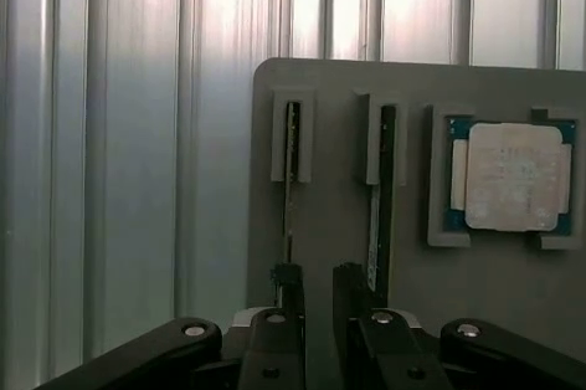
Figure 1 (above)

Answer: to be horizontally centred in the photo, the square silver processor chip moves left.
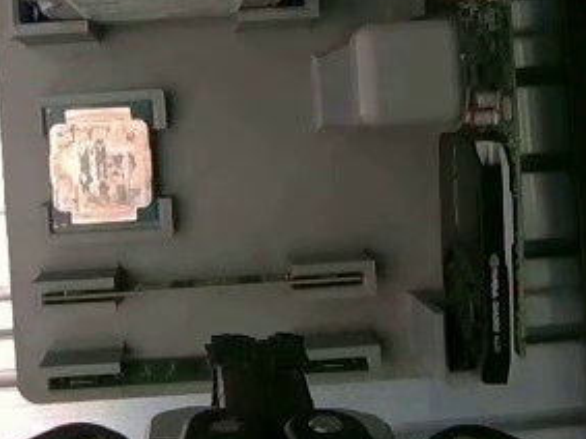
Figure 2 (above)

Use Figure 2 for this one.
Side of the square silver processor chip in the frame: left.
